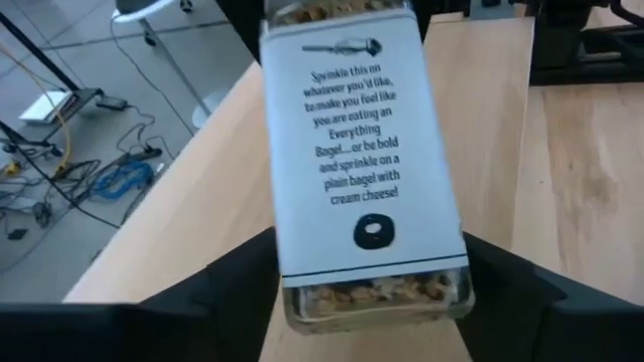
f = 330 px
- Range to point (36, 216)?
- Depth: 176.2 cm.
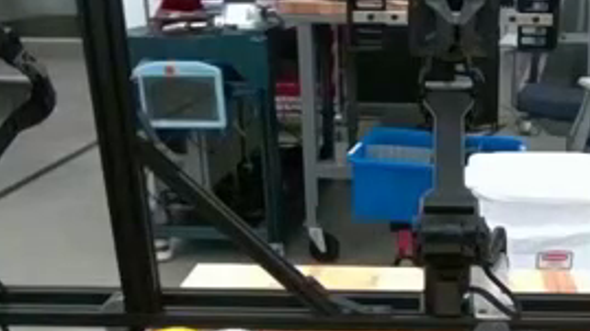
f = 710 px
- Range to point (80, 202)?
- Depth: 341.5 cm.
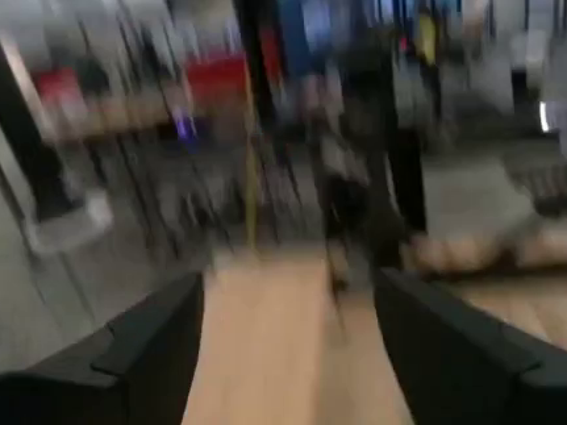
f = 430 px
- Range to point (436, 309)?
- Depth: 8.1 cm.
